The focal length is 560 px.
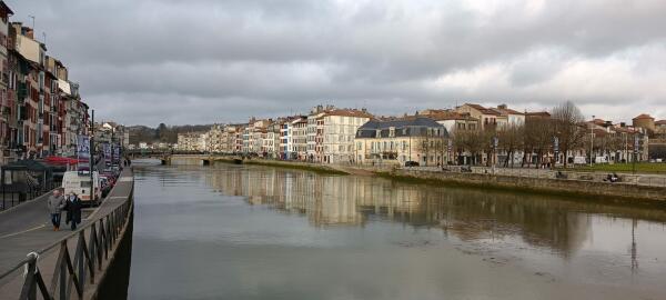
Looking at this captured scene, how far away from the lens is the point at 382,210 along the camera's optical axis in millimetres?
39375

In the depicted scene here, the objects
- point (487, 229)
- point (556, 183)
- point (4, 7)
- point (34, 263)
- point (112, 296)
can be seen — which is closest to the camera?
point (34, 263)

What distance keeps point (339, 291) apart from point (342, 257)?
17.2ft

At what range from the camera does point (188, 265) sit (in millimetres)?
20188

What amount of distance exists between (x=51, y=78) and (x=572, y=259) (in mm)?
55679

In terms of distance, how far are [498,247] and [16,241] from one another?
18798 millimetres

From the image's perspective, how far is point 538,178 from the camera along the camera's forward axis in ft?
173

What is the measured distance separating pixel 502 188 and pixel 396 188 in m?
11.6

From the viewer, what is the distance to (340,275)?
19188 millimetres

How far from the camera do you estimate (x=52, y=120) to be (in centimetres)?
6219

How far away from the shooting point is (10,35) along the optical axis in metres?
40.7

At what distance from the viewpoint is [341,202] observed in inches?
1766

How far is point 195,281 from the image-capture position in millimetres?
17875

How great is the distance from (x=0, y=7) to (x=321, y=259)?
1102 inches

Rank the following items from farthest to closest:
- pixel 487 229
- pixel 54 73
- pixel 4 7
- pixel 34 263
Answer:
pixel 54 73
pixel 4 7
pixel 487 229
pixel 34 263

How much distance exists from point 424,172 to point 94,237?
60.4 metres

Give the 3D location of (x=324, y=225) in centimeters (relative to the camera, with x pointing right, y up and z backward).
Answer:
(-47, -423, -3167)

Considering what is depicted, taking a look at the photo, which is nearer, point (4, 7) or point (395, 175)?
point (4, 7)

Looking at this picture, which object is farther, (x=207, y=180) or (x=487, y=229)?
(x=207, y=180)

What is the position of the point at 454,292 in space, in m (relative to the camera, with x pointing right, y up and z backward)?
(3.73, -4.38, -17.20)

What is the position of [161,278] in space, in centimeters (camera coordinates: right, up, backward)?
(-559, -418, -1828)

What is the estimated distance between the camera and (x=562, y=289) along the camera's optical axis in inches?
697

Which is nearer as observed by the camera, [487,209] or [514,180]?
[487,209]
